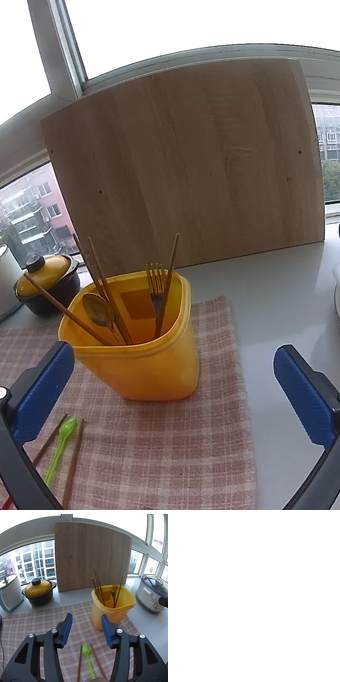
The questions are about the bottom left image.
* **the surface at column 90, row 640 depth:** 26 centimetres
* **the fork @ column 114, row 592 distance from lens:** 30 centimetres
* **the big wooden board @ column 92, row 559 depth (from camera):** 43 centimetres
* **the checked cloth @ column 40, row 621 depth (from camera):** 30 centimetres
